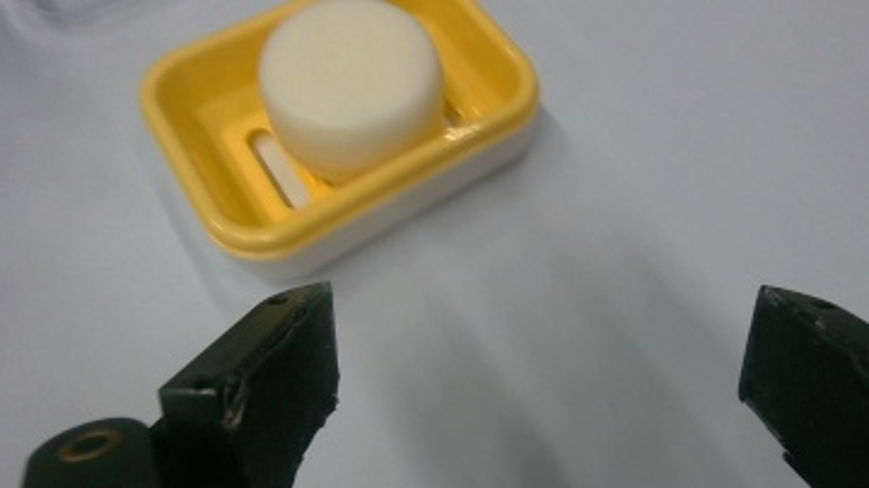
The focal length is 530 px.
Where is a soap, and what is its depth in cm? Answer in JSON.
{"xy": [351, 80], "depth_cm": 17.5}
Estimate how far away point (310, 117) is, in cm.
17.1
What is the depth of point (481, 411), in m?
0.185
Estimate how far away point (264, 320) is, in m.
0.079
